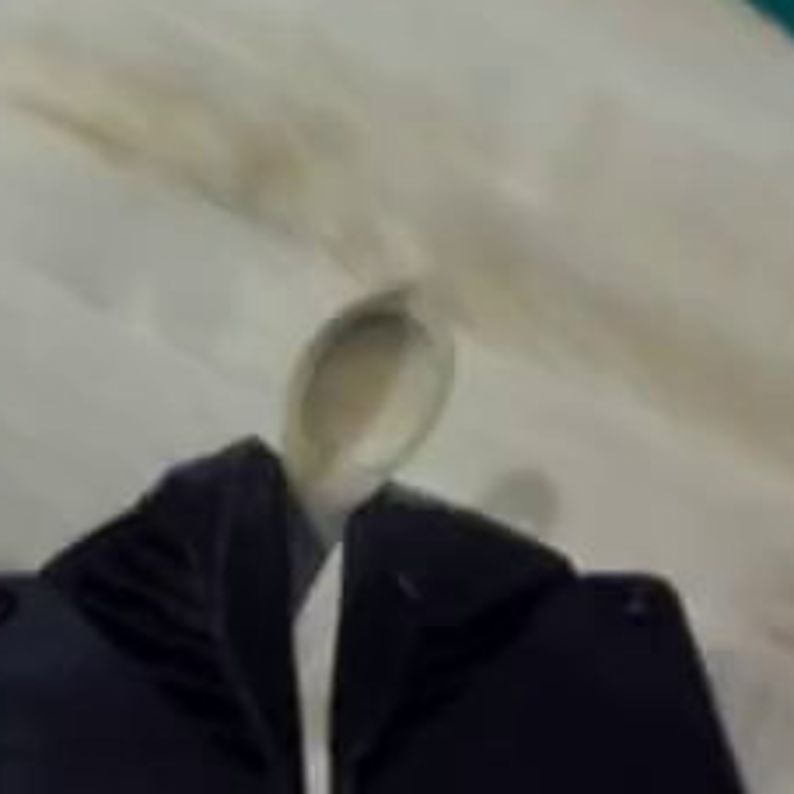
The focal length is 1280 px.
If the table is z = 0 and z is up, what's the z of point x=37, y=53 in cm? Its height is 0.0 centimetres.
